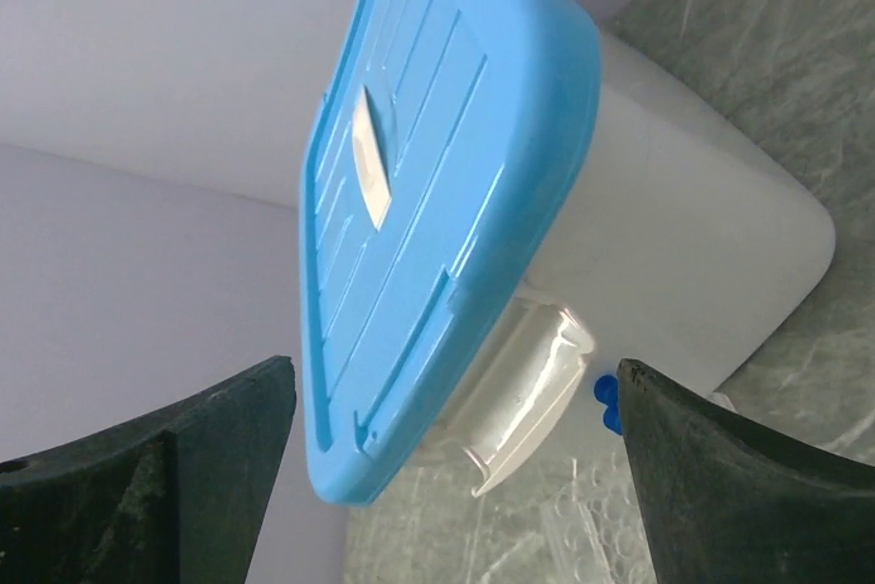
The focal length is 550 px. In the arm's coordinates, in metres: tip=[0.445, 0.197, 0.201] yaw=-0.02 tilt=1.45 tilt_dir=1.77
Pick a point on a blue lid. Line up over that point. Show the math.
Blue lid: at (474, 75)
Going straight down, the gripper lands at: (854, 436)
Offset right in the picture ≈ 0.011 m, after correcting for the viewing angle (in raw pixels, the point is left of the landing spot)
Offset up in the picture ≈ 0.100 m
Picture right, in the arm's axes = (cos(yaw), sin(yaw)) = (cos(-0.02), sin(-0.02)) = (1.000, -0.020)
Picture up, in the arm's axes = (-sin(yaw), cos(yaw)) = (0.020, 1.000)
Move = offset right × picture right + offset up × picture up = 0.011 × (1.000, -0.020) + 0.100 × (0.020, 1.000) = (0.013, 0.100) m
Target = tip + move = (0.445, 0.197) + (0.013, 0.100) = (0.458, 0.297) m
Length of the move = √(0.013² + 0.100²) = 0.101 m
Lined up before the move (within 0.02 m)? 0.101 ≥ 0.02, so no
